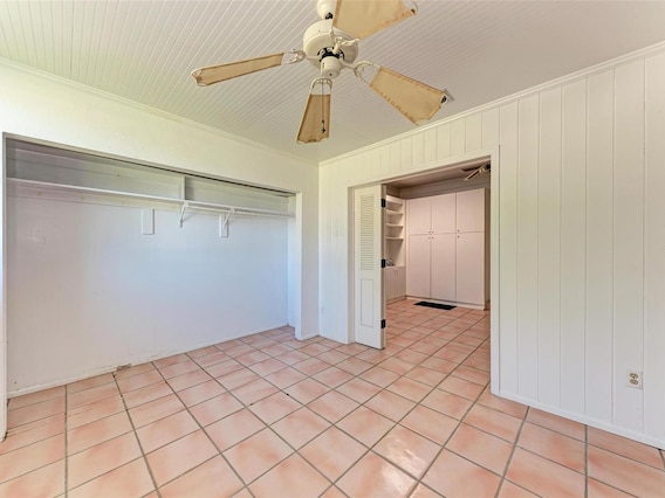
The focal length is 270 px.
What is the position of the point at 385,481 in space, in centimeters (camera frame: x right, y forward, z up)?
(28, 144, -124)

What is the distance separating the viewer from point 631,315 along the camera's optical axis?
171cm

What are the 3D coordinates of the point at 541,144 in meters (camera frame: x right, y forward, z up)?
(1.58, 2.03, 0.80)

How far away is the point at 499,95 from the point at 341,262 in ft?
7.73

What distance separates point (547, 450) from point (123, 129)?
12.6 ft

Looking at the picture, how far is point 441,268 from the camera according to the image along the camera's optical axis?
5.62m

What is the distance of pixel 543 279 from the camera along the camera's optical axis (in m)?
2.03

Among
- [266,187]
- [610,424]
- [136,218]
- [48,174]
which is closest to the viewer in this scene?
[610,424]

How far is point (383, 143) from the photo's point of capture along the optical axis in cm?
305

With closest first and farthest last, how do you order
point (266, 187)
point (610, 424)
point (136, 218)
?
point (610, 424), point (136, 218), point (266, 187)

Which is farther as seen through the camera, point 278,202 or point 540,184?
point 278,202

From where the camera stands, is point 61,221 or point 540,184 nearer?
point 540,184

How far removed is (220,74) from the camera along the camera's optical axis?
1.19 m

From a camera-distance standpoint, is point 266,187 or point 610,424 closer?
point 610,424

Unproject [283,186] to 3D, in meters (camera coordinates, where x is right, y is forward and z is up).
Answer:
(-0.62, 3.47, 0.81)

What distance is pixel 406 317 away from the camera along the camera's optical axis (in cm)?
470

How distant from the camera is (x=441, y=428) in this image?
1.84 meters

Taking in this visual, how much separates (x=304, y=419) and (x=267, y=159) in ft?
9.06

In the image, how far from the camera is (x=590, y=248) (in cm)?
185

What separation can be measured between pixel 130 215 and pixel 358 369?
2.86 meters

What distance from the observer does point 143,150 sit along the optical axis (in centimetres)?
240

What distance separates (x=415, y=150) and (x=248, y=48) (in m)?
1.76

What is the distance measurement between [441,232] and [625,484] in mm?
4565
